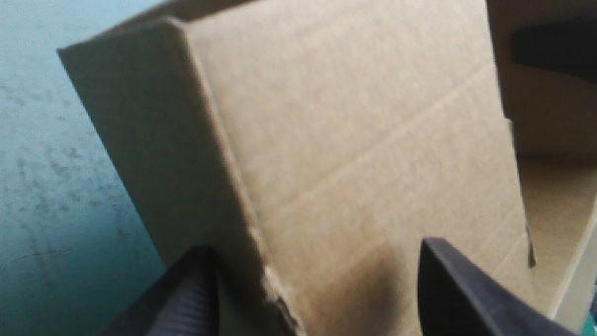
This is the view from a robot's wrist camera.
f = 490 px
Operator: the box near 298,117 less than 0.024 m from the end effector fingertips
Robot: No
